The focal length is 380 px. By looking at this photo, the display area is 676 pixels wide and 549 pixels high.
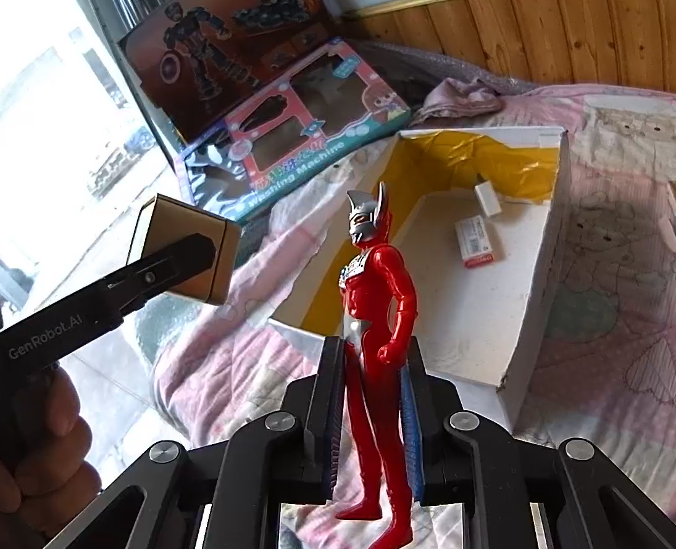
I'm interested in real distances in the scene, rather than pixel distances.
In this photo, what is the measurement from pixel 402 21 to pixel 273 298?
25.16 inches

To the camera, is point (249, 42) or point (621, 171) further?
point (249, 42)

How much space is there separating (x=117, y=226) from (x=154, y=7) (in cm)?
372.8

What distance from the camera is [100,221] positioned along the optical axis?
4.09 m

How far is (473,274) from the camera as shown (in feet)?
1.42

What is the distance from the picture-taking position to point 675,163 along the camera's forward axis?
365 mm

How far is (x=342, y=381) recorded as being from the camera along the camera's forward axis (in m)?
0.10

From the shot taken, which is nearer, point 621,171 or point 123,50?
point 621,171

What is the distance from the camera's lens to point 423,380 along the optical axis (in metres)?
0.09

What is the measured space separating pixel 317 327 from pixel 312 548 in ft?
0.78

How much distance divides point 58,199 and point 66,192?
0.13 metres

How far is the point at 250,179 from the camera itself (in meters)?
0.71

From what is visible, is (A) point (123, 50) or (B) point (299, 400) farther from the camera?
(A) point (123, 50)

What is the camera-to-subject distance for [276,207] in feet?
2.21

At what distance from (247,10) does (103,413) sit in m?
2.08

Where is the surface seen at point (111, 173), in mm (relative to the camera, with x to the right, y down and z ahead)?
(-3187, -1338, 4503)

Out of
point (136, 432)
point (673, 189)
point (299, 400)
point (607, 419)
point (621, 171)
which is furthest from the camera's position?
point (136, 432)

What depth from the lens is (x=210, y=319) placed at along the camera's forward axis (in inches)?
22.59

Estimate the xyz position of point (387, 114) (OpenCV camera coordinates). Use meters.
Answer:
(0.087, -0.289, 0.643)

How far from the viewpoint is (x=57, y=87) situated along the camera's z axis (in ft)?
9.80

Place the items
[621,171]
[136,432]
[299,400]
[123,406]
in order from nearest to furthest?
[299,400]
[621,171]
[136,432]
[123,406]

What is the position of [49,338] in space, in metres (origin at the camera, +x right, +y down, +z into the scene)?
(-0.104, 0.025, 0.107)

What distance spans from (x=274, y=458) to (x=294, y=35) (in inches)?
34.93
